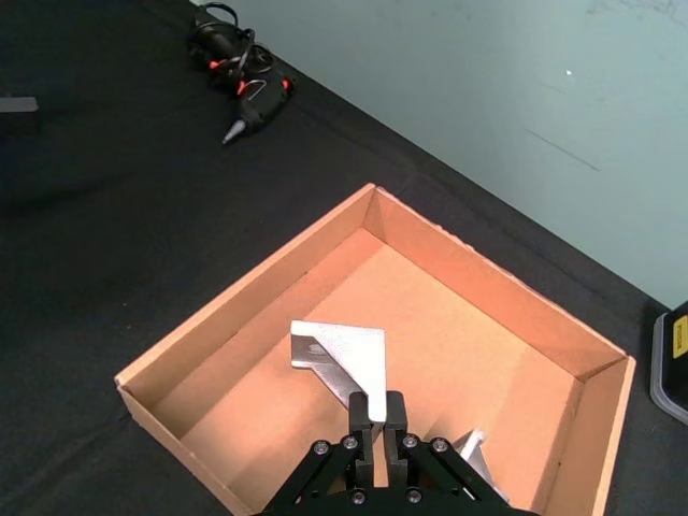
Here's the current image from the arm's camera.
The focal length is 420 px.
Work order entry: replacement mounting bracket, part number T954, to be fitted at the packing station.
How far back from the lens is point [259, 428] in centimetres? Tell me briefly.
It's roughly 21.3 cm from the lens.
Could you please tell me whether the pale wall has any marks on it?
Yes, it does.
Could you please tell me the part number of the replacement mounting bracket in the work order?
The part number is T954.
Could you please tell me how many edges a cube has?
A cube has 12 edges.
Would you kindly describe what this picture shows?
A black gripper reaches over an open cardboard box with silver metal pieces in it, on a dark cloth beside a pale wall, with a black corded tool lying nearby.
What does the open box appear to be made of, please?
Brown cardboard.
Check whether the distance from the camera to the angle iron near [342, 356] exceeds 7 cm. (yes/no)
Yes
